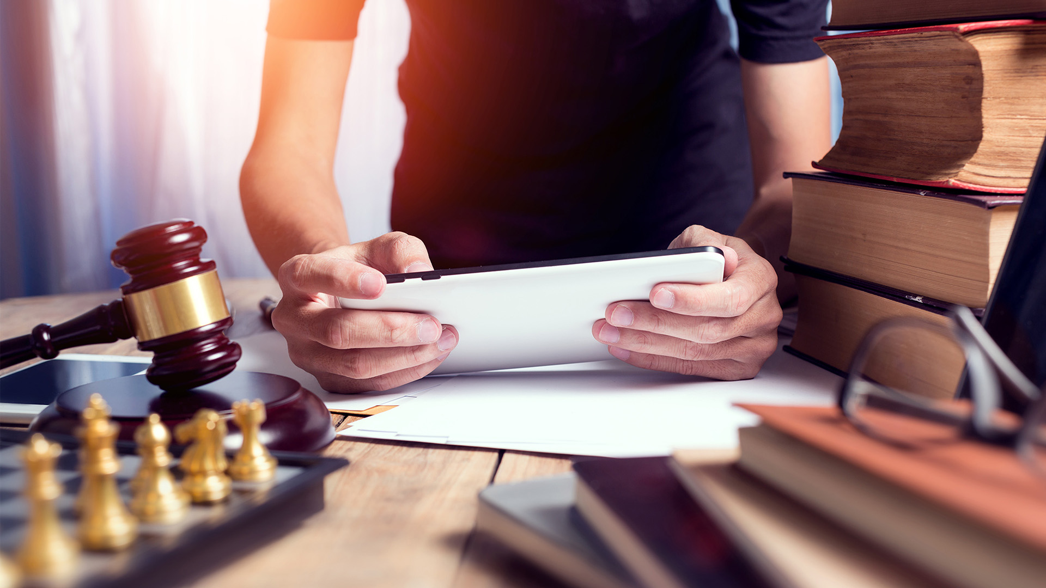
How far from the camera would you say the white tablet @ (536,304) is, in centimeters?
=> about 56.6 cm
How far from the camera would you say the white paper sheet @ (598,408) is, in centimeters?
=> about 56.5 cm
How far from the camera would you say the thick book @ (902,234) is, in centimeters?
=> about 59.8 cm
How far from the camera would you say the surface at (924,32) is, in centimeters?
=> about 57.1 cm
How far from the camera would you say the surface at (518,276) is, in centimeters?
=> about 53.9 cm
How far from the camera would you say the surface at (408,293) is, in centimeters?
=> about 56.3 cm
